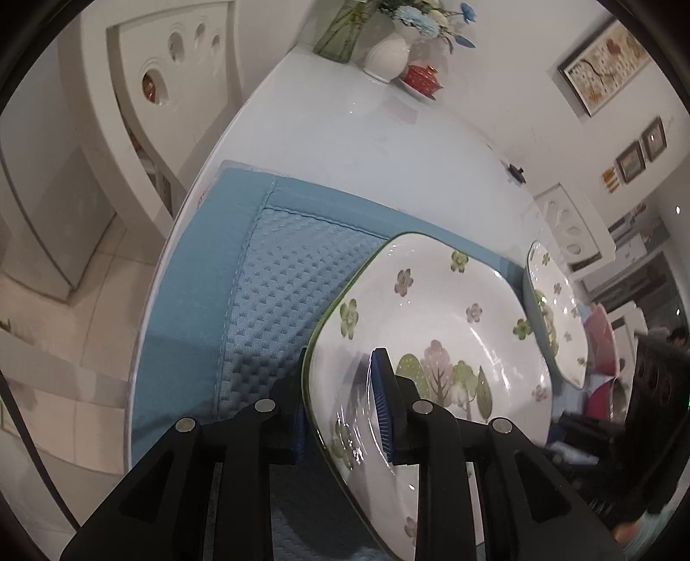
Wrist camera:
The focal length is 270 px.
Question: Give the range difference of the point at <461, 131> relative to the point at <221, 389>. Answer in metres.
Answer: Along the optical axis, the point at <461, 131> is offset behind the point at <221, 389> by 0.454m.

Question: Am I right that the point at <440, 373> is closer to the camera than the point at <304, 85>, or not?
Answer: yep

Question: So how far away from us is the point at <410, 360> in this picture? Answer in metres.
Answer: From where the picture was taken, the point at <410, 360> is about 0.148m away.

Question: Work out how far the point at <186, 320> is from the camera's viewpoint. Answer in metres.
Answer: From the lens, the point at <186, 320> is about 0.104m away.

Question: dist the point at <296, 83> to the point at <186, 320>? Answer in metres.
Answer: The Euclidean distance from the point at <296, 83> to the point at <186, 320> measures 0.362m.

